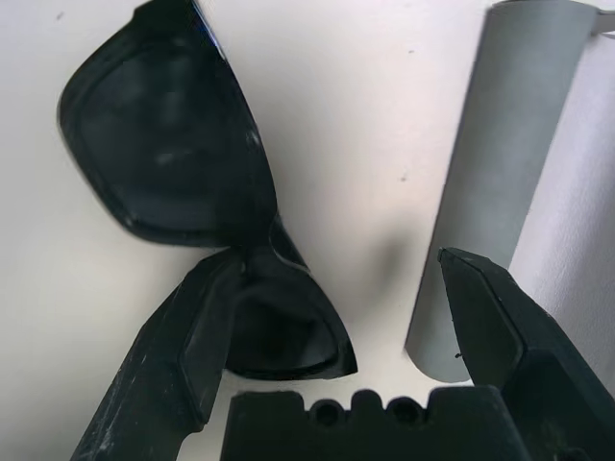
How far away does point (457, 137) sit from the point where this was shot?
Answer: 0.151 metres
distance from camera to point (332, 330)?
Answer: 0.153 metres
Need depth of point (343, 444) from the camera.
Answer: 0.056 metres
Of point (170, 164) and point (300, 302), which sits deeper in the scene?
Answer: point (300, 302)
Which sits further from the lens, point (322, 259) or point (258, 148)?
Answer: point (322, 259)
